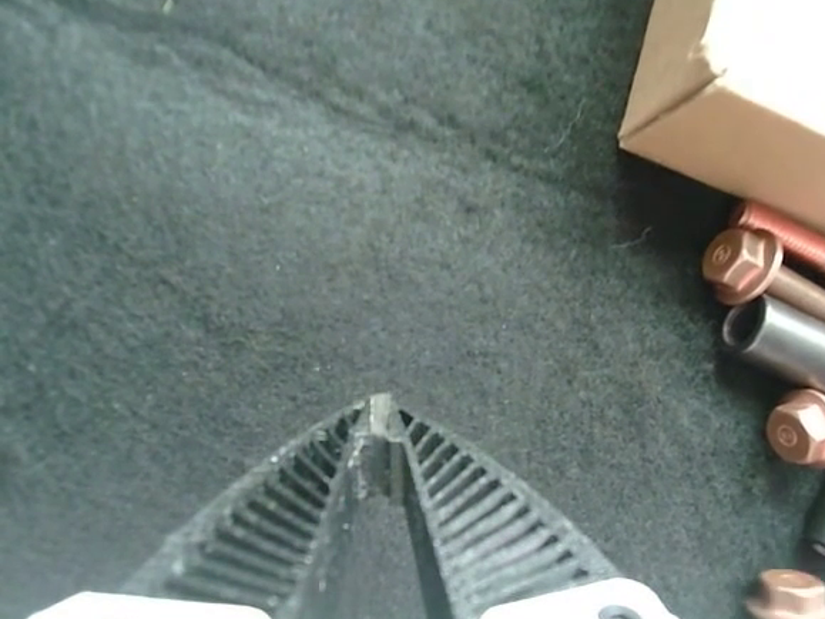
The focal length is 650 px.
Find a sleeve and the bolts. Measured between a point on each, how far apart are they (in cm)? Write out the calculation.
Sleeve: at (798, 345), depth ≈ 14.6 cm
Bolts: at (741, 260), depth ≈ 14.5 cm
Gap across the image ≈ 2.3 cm
Depth gap = 14.6 - 14.5 = 0.1 cm
Straight-line distance = √(gap across the image² + depth gap²) = √(2.3² + 0.1²) = 2.3 cm
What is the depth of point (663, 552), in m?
0.145
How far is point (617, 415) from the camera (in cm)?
14.5
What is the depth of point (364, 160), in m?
0.133
